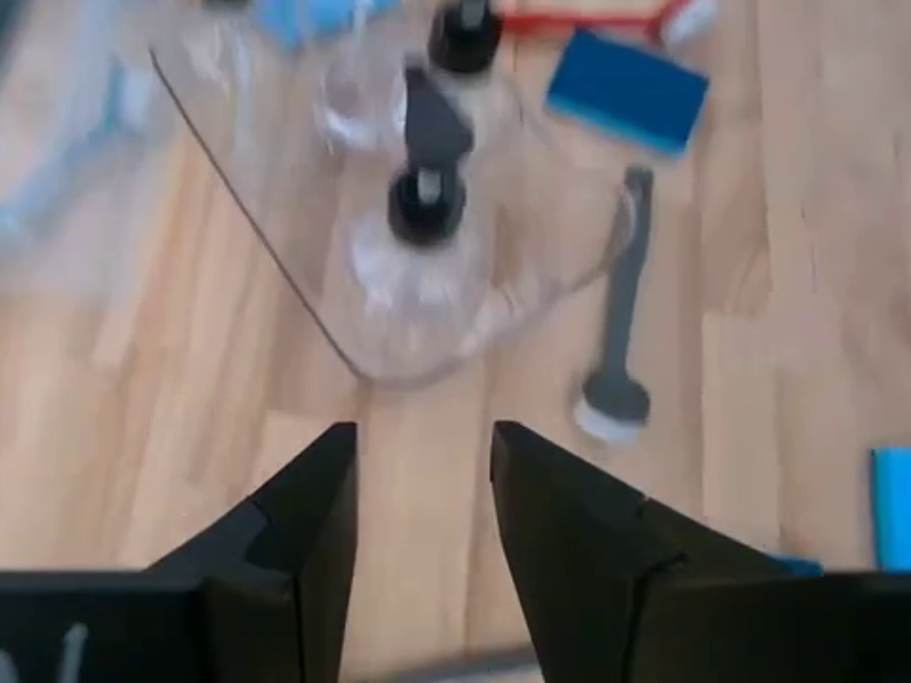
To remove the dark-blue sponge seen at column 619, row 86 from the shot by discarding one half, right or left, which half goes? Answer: right
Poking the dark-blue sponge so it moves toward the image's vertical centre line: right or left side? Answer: right
